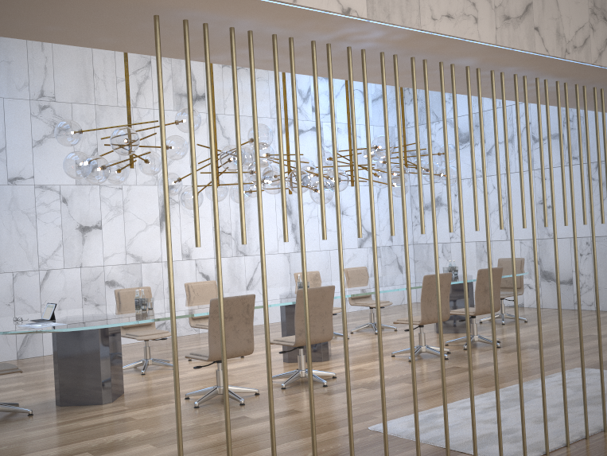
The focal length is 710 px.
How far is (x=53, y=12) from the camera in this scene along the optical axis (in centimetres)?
298

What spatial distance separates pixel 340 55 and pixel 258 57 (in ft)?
1.51

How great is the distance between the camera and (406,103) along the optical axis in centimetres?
1525

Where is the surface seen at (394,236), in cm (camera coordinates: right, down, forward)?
(190, 18, 1486)

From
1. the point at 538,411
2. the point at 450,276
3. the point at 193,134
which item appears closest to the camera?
the point at 193,134

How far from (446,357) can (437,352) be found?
14 centimetres

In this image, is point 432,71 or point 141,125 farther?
point 141,125

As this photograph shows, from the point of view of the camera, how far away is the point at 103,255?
35.5 feet

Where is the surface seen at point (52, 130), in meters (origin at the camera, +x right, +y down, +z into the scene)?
(-3.74, -1.44, 10.41)

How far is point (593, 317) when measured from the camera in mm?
11262

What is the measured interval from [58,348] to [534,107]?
9.55 metres

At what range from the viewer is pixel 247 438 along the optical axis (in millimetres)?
5317

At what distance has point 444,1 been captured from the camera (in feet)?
12.2

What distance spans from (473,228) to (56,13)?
1185 cm

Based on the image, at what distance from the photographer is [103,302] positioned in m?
10.8

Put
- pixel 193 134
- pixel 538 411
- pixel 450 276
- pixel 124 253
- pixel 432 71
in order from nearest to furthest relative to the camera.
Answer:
pixel 193 134 → pixel 432 71 → pixel 538 411 → pixel 450 276 → pixel 124 253

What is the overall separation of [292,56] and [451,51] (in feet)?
3.71

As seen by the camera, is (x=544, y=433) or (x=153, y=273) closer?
(x=544, y=433)

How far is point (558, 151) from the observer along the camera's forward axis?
12511 millimetres

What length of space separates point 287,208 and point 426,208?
3379mm

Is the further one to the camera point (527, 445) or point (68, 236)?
point (68, 236)

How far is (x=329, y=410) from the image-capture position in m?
6.06

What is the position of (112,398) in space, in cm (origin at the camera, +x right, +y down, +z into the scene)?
(-186, 166, 680)
